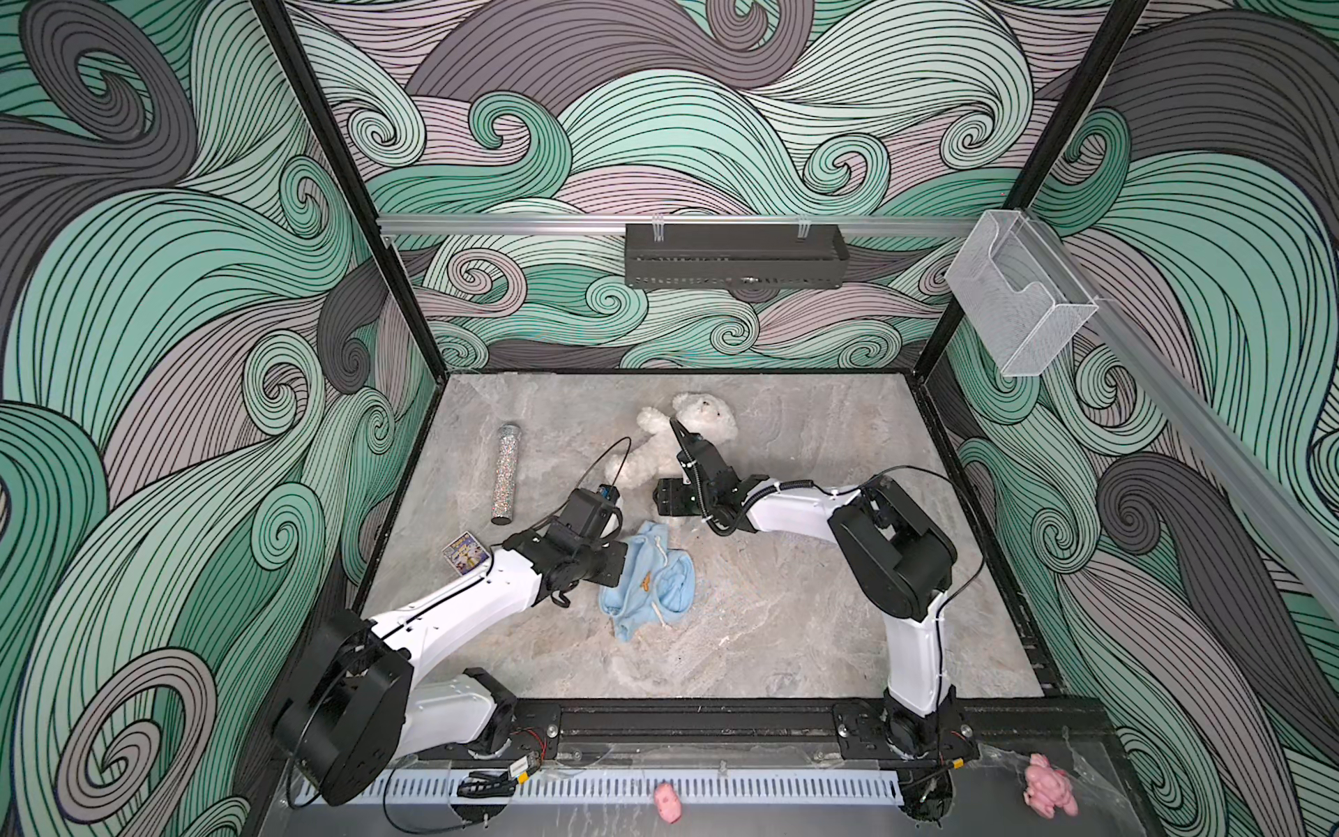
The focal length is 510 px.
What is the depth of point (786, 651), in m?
0.828
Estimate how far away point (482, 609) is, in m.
0.518
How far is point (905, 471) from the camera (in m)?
1.063
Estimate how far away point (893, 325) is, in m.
1.185
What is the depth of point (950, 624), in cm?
86.2
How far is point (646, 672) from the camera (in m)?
0.804
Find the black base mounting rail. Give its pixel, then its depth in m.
(1066, 731), 0.749 m
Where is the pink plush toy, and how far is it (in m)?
(1048, 788), 0.674 m
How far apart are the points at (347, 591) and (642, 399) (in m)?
0.689
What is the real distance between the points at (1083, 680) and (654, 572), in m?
0.703
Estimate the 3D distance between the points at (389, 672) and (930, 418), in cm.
118.4
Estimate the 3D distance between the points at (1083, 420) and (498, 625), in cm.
101.2
